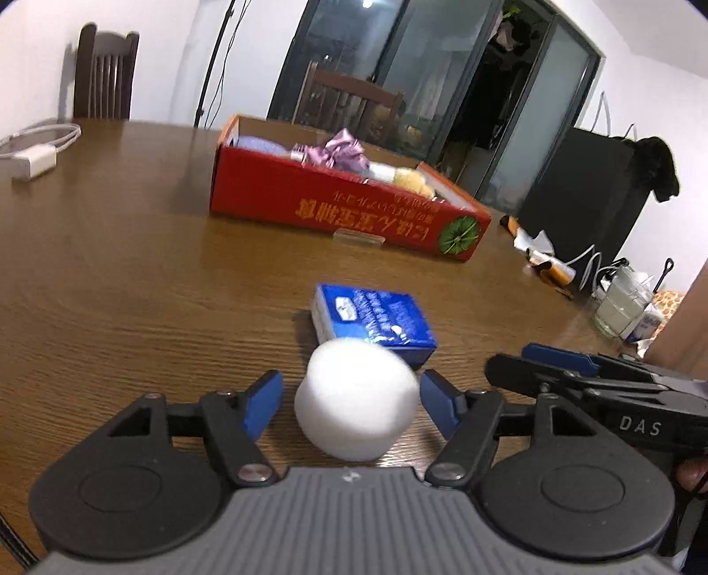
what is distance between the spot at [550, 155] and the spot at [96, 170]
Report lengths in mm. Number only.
2967
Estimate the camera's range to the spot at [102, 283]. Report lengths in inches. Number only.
6.9
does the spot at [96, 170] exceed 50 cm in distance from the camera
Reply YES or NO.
NO
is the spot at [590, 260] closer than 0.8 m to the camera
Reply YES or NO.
YES
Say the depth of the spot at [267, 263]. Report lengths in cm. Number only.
26.1
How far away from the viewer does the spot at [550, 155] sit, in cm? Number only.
225.0
